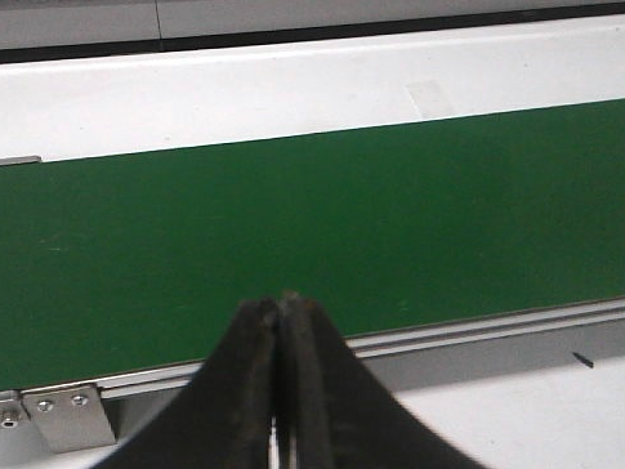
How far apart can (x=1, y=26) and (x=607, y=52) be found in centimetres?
54.8

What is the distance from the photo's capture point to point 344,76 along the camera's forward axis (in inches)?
22.09

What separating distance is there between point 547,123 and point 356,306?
20.0 centimetres

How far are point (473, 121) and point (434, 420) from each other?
0.193 meters

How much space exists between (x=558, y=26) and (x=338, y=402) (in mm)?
637

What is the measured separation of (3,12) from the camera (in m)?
0.506

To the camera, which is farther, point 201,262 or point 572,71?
point 572,71

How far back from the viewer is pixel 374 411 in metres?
0.080

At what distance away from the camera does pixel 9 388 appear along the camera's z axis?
0.951 ft

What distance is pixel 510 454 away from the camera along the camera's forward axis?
361 mm

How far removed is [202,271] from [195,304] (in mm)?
21

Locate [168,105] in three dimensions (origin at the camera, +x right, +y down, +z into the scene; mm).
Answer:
(-121, -109, 521)

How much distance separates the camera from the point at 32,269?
332mm

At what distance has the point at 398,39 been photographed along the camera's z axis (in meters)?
0.600

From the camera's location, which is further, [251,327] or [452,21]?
[452,21]

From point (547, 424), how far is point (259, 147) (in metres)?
0.232

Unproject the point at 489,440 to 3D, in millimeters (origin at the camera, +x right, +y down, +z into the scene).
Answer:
(97, 113, 364)

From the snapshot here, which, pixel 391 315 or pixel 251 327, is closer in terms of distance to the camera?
pixel 251 327

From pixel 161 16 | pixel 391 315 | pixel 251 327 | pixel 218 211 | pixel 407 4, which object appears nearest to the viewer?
pixel 251 327

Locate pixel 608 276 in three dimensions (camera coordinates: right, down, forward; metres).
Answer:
(0.158, 0.022, 0.353)

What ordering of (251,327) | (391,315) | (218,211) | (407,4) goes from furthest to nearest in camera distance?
(407,4) → (218,211) → (391,315) → (251,327)

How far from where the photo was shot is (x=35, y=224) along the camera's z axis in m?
0.350

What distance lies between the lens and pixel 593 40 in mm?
617
